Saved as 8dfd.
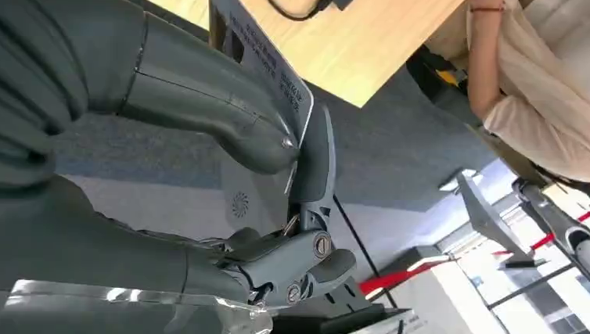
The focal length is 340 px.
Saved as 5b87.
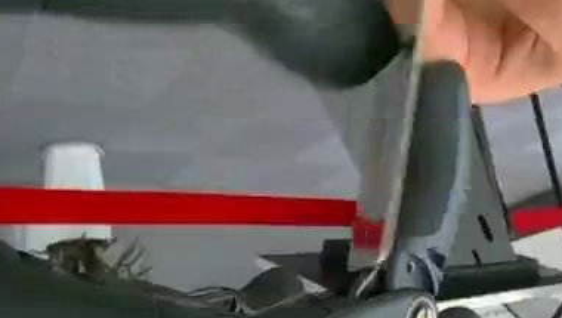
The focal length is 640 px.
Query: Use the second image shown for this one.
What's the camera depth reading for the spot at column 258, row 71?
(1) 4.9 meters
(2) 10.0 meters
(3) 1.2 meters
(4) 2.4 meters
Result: 4
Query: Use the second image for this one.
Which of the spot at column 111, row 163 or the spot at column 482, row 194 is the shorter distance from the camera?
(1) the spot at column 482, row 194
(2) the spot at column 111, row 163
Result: 1
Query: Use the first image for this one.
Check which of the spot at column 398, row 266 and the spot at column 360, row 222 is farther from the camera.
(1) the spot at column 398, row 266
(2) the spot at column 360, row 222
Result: 1
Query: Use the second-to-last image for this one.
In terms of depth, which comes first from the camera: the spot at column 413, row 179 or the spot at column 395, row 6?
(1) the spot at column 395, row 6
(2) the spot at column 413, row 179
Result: 1
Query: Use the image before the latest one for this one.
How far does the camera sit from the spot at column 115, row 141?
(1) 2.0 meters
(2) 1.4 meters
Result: 2
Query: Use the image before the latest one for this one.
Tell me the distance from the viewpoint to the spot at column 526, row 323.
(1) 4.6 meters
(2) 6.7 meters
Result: 1
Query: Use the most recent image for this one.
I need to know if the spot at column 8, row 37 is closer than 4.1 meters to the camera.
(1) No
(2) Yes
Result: 2
